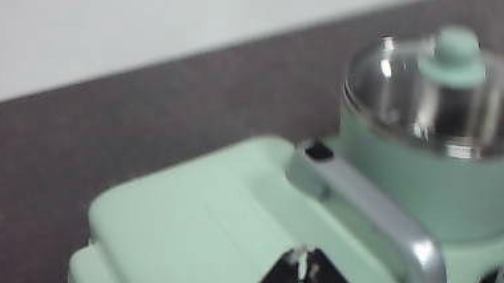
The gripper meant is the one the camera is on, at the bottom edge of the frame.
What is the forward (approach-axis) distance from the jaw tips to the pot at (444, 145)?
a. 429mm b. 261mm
b
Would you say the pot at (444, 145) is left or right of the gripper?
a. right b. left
a
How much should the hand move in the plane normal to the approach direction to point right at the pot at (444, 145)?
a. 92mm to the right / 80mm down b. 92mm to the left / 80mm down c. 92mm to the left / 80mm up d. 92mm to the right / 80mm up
a
